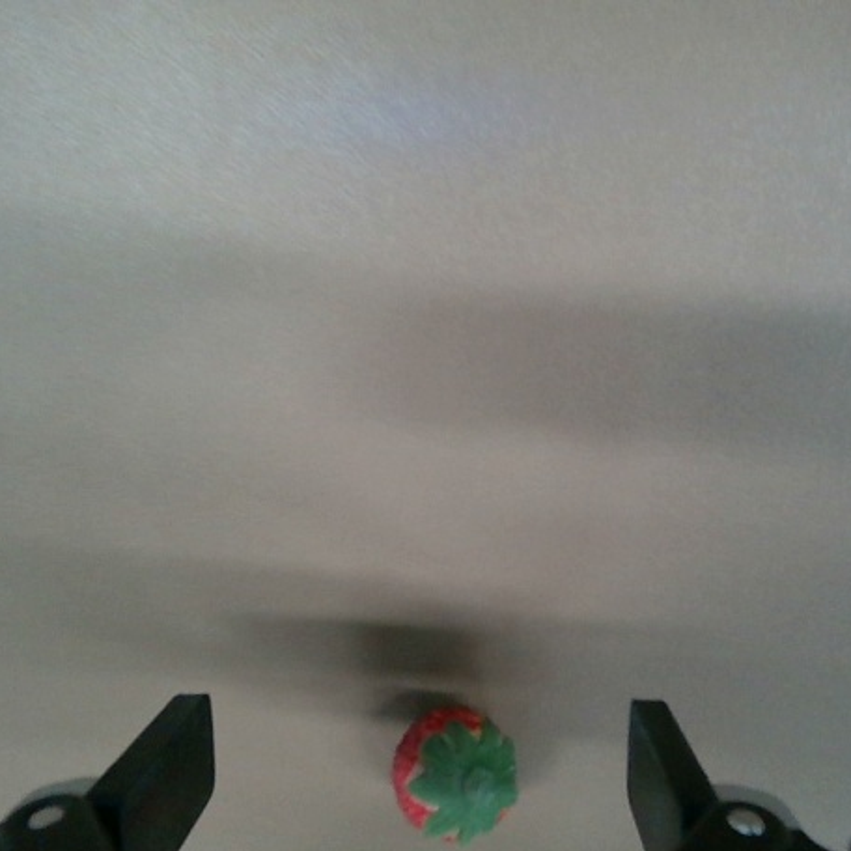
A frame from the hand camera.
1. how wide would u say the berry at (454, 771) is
3.1 centimetres.
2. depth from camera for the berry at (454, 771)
17.4 centimetres.
